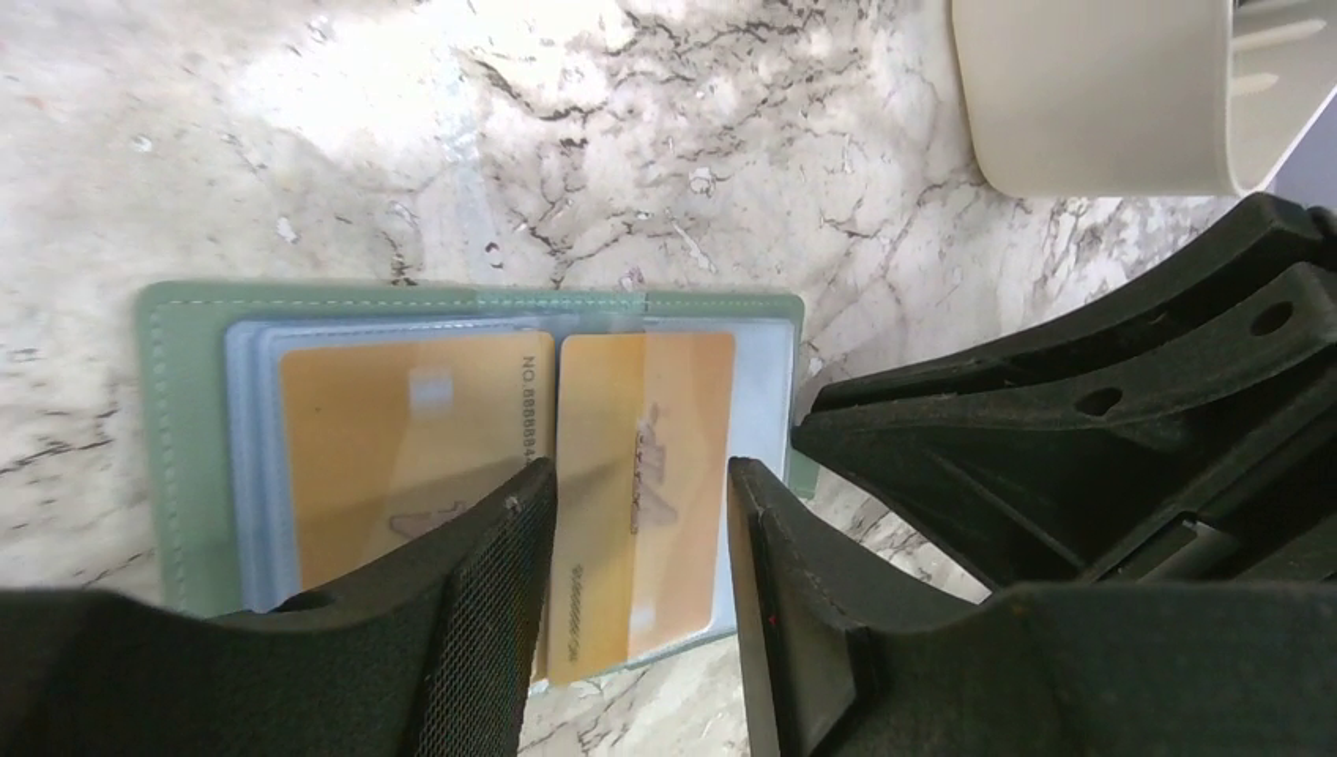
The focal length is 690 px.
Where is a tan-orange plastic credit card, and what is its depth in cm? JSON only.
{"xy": [647, 382], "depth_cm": 16.7}
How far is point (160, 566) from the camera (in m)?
0.123
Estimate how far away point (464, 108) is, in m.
0.140
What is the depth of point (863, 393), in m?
0.201
